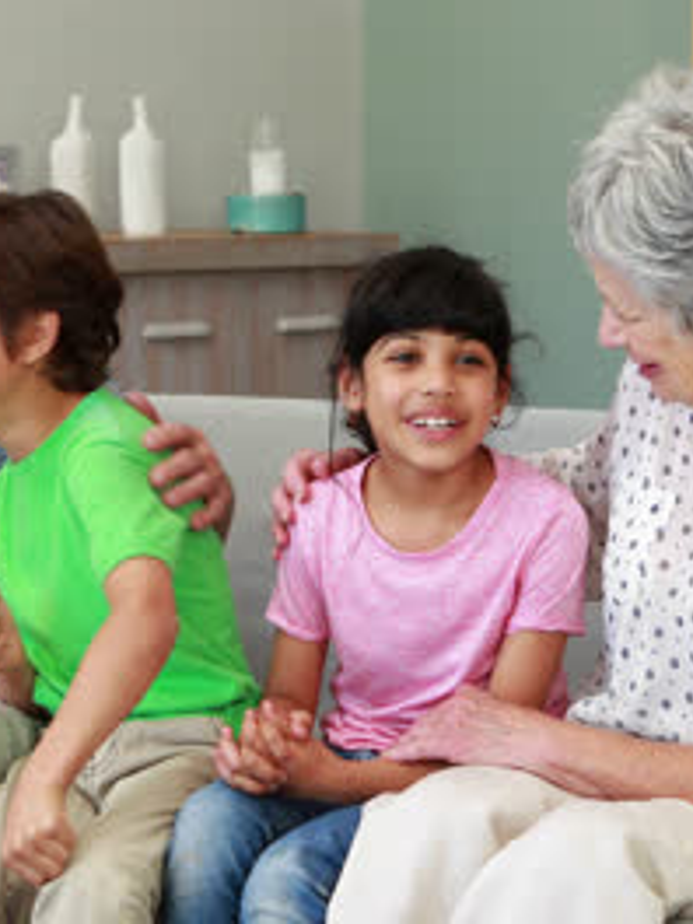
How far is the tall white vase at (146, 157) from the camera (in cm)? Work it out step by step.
Edges: (138, 94), (144, 237)
Actual size ≈ 31.7 cm
Apparent size = √((144 - 138)² + (237 - 94)²) = 143 px
Focal length ≈ 1930 px
Depth = focal length · actual size / apparent size = 1930 · 31.7 / 143 = 427.8 cm
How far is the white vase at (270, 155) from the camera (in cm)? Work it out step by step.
Edges: (265, 115), (269, 196)
Actual size ≈ 18.3 cm
Apparent size = √((269 - 265)² + (196 - 115)²) = 81 px
Depth = focal length · actual size / apparent size = 1930 · 18.3 / 81 = 436.0 cm
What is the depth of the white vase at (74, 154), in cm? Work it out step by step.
Edges: (79, 93), (84, 208)
Actual size ≈ 25.3 cm
Apparent size = √((84 - 79)² + (208 - 93)²) = 115 px
Depth = focal length · actual size / apparent size = 1930 · 25.3 / 115 = 424.6 cm
